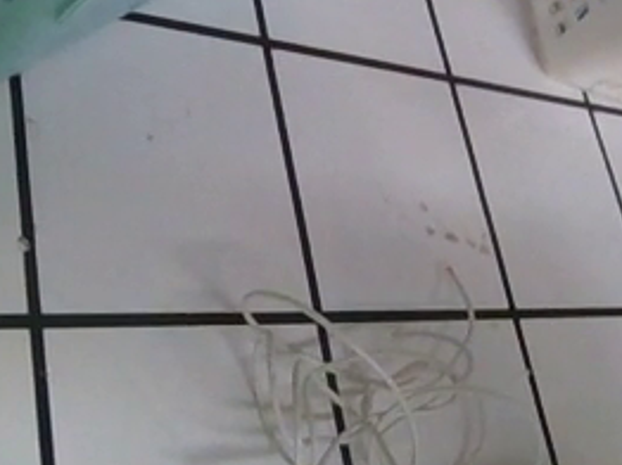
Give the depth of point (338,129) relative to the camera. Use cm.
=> 34.5 cm.
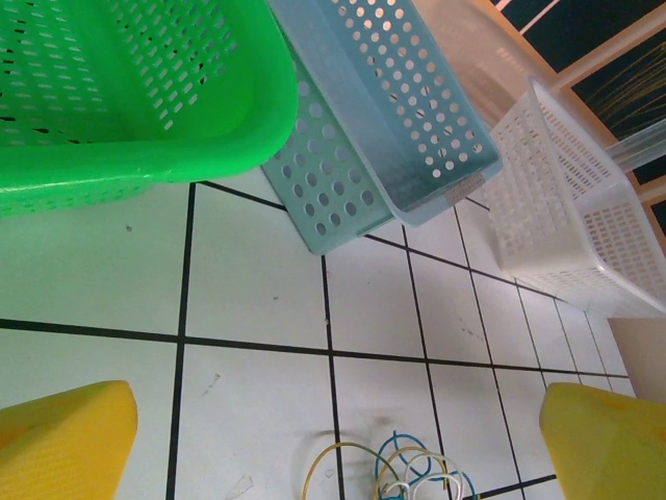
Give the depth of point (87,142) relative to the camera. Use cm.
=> 21.5 cm.
